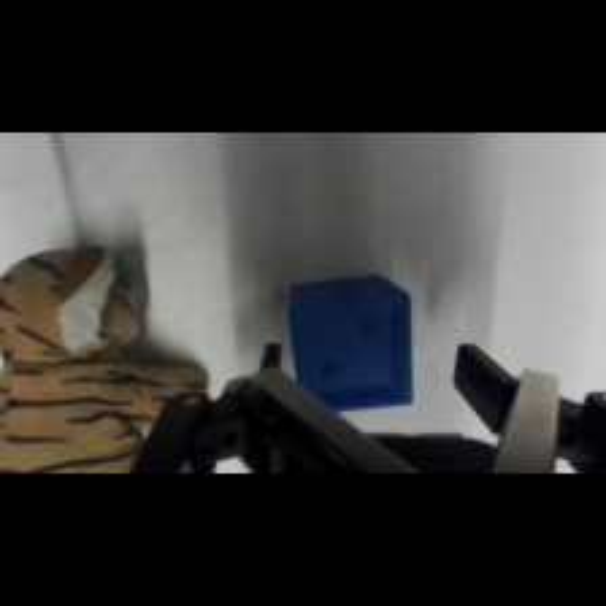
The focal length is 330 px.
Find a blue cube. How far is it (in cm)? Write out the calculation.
Position in the image: (353, 339)
Edge pixels: (294, 346), (410, 341)
Apparent size = √((410 − 294)² + (346 − 341)²) = 116 px
Real size ≈ 5.4 cm
Depth = focal length × real size / apparent size = 330 × 5.4 / 116 = 15.4 cm
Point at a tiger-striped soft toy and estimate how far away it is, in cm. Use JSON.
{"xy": [68, 401], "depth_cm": 14.4}
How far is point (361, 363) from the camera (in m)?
0.155
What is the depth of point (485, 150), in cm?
17.7
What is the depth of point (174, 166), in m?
0.173
